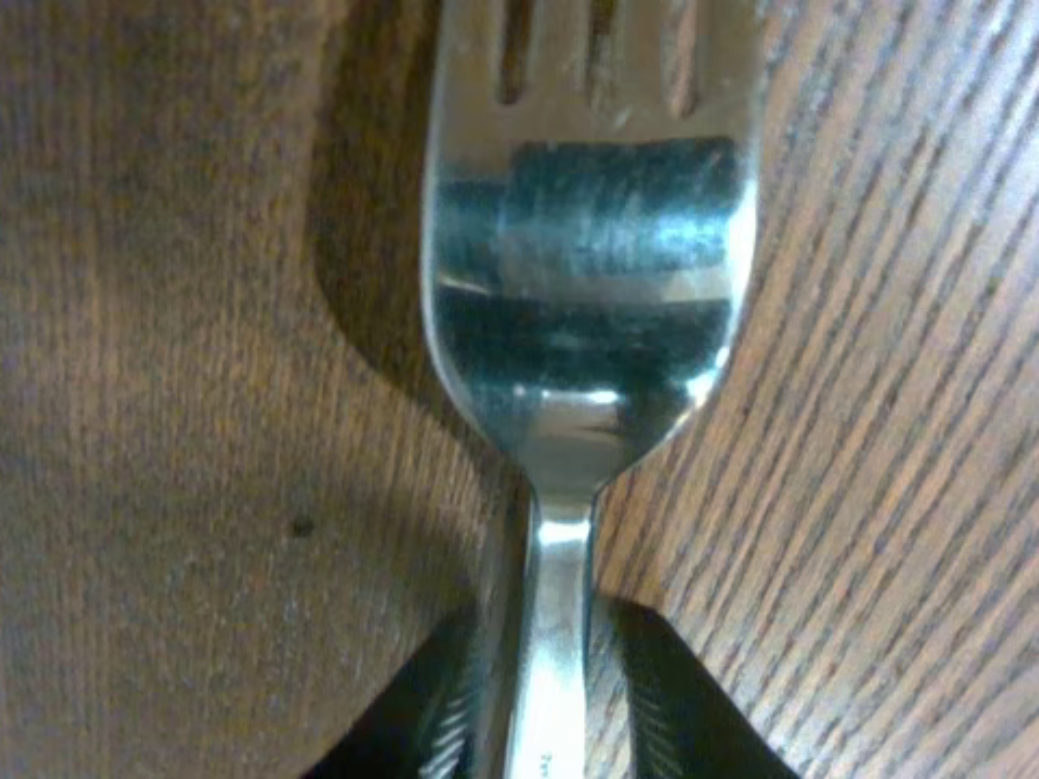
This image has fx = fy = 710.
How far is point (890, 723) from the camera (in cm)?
10.0
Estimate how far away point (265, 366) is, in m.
0.080
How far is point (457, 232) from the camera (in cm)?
6.5
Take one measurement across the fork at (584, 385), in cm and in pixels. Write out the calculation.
Real size ≈ 2.7 cm
Endpoints: (440, 378), (708, 392)
Size in the image = √((708 − 440)² + (392 − 378)²) = 268 px
